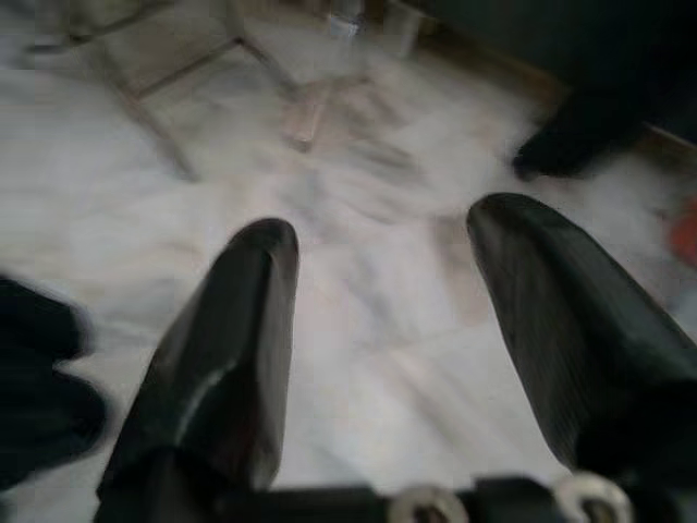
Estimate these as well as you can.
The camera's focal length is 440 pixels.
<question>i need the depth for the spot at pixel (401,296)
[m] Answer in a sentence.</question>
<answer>The distance between the lens and the spot at pixel (401,296) is 0.999 m.</answer>
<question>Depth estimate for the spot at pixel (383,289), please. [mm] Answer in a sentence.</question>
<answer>The range from the camera to the spot at pixel (383,289) is 1000 mm.</answer>
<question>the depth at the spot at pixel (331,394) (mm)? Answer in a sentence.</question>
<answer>The spot at pixel (331,394) lies at roughly 854 mm from the camera.</answer>
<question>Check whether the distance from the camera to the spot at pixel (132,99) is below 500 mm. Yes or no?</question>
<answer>no</answer>
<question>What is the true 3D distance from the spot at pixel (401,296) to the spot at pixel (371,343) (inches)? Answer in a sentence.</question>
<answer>Between the spot at pixel (401,296) and the spot at pixel (371,343), the distance is 5.4 in.</answer>
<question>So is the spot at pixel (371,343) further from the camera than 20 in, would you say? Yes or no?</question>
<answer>yes</answer>
